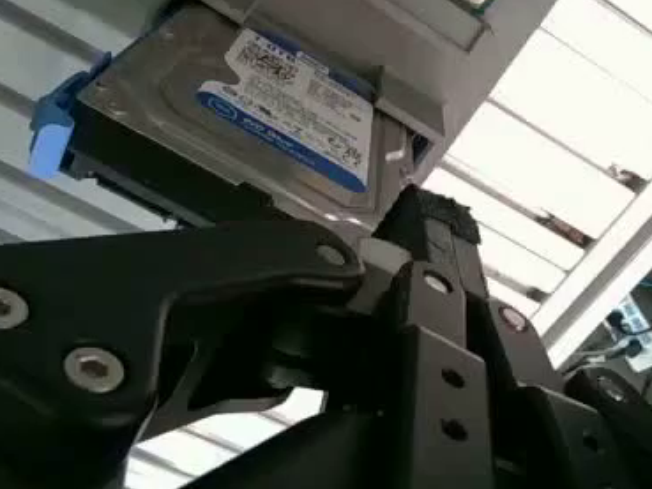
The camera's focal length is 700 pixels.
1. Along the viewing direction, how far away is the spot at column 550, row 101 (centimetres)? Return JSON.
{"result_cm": 32.5}
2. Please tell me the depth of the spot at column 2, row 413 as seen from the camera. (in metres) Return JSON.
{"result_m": 0.070}
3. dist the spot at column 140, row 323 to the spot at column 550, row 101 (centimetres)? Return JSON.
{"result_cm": 28.4}
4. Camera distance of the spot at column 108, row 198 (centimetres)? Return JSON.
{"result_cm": 37.3}
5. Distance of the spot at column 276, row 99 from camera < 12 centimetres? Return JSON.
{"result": false}
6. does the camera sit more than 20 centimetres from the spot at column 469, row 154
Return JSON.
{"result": true}
